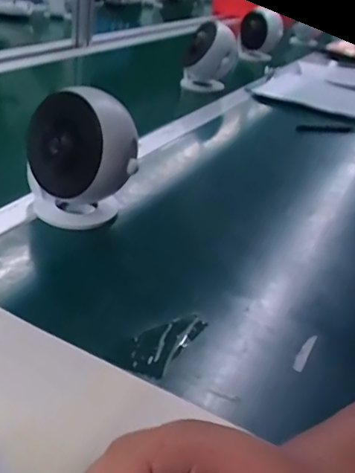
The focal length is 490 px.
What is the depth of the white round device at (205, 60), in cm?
98.8
